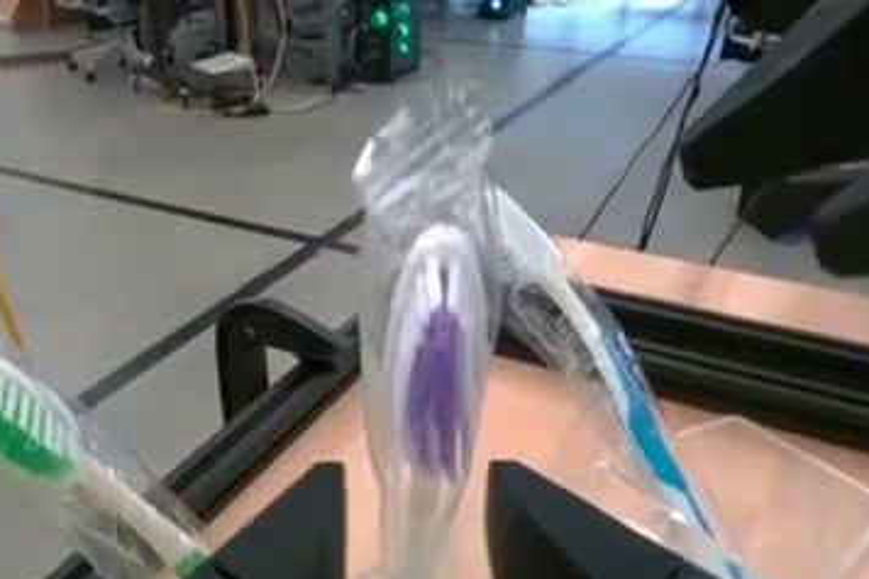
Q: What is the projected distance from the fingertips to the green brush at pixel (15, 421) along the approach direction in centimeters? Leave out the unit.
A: 2.2
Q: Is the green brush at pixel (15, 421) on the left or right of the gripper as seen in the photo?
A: left
